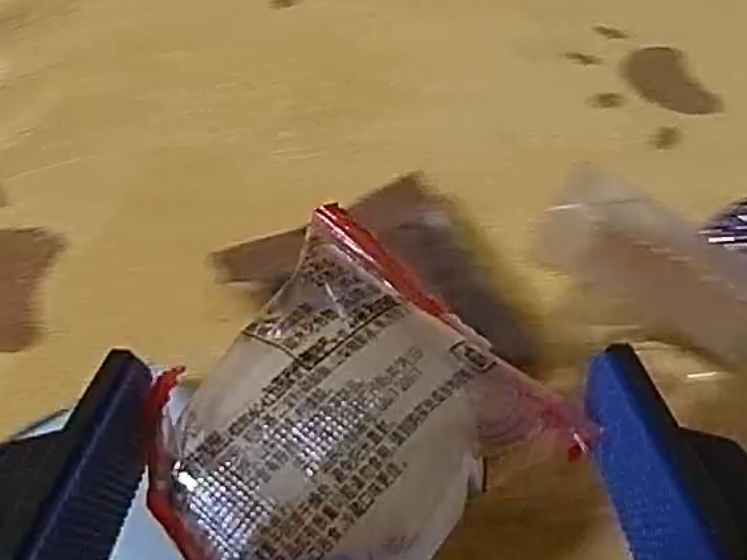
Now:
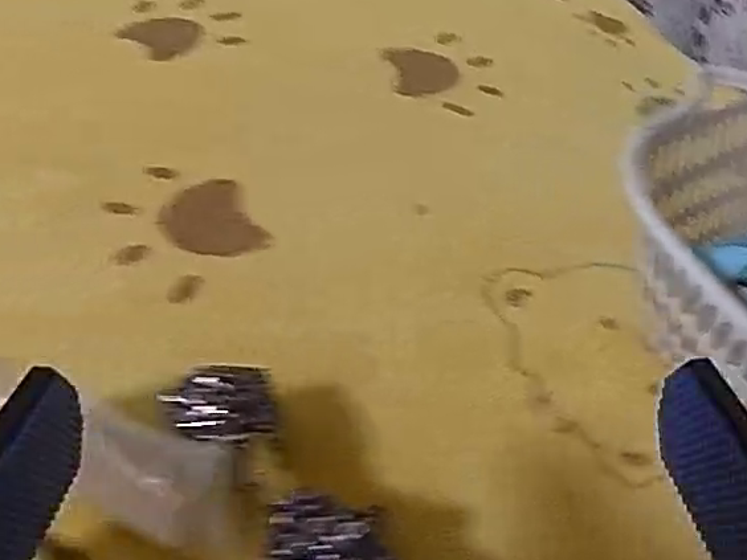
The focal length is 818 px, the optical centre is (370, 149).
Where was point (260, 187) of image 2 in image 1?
[698, 59]
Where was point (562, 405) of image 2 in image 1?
out of view
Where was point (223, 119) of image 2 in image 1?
out of view
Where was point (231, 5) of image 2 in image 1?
out of view
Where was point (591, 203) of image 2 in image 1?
out of view
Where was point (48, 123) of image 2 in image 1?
out of view
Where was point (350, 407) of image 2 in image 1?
out of view
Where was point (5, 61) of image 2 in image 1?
out of view
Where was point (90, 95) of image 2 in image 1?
out of view
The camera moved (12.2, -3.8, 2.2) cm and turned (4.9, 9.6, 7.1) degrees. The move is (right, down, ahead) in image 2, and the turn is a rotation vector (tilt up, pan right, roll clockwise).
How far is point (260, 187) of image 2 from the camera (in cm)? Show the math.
Same point in image 1: (698, 59)
Lens distortion: too large to triangulate
Estimated depth ≈ 32.3 cm
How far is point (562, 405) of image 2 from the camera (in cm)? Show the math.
Same point in image 1: out of view, so can't triangulate
Estimated depth ≈ 25.0 cm
